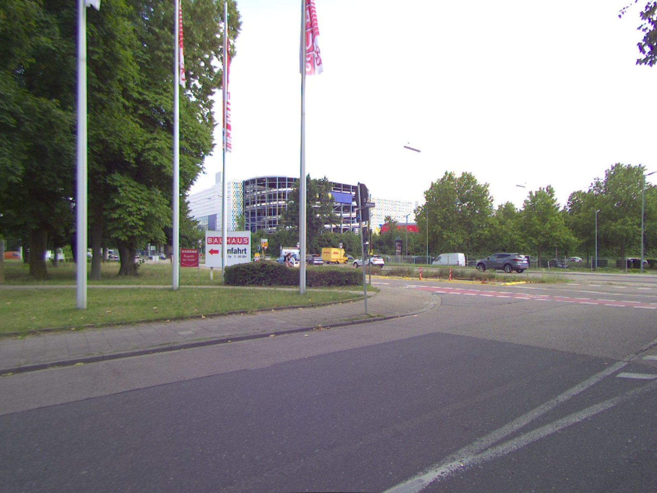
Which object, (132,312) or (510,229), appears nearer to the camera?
(132,312)

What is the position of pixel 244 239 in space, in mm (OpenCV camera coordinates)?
(-4872, -365, 23382)

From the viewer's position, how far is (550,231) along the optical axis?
66.6 meters

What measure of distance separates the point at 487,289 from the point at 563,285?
175 inches

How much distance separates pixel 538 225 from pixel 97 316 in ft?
232

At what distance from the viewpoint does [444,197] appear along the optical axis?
67.6 metres

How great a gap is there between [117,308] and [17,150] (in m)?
7.38

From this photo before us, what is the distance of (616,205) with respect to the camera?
67337 mm

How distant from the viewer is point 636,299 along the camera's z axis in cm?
1263

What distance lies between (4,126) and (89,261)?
30.9ft

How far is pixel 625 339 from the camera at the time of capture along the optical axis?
6727mm

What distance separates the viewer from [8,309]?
9248 millimetres

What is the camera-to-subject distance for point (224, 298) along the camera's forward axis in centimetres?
1093

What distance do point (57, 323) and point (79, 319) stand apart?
0.39 metres

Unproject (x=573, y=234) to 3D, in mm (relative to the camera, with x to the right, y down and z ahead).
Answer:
(40682, -1876, 66778)

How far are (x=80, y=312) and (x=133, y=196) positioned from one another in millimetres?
9867

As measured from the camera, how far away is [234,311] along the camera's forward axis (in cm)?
985

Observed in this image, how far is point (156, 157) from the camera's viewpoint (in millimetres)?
18126

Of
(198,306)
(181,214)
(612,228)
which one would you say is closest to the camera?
(198,306)

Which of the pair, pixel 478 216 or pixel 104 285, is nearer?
pixel 104 285

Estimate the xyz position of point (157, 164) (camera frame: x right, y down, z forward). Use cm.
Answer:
(-882, -406, 2092)

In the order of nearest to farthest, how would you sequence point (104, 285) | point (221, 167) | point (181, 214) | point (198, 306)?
point (198, 306) → point (104, 285) → point (221, 167) → point (181, 214)
